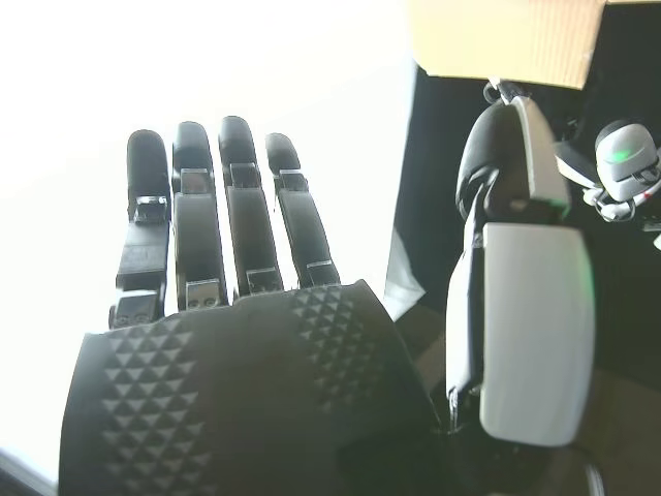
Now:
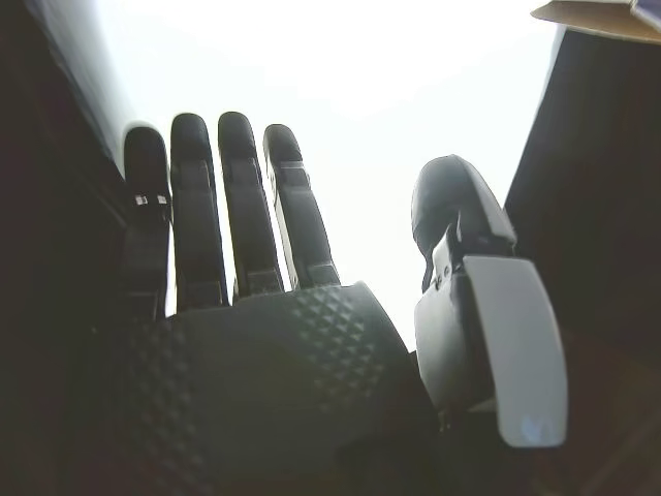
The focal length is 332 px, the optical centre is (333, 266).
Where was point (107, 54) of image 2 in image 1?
out of view
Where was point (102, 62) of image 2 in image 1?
out of view
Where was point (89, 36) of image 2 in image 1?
out of view
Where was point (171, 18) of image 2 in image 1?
out of view
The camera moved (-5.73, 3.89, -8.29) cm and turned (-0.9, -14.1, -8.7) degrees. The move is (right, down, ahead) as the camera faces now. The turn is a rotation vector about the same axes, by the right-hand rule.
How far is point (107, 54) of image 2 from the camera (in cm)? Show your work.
Same point in image 1: out of view, so can't triangulate
Estimated depth ~ 23.2 cm
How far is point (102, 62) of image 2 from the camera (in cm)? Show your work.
Same point in image 1: out of view, so can't triangulate
Estimated depth ~ 23.3 cm
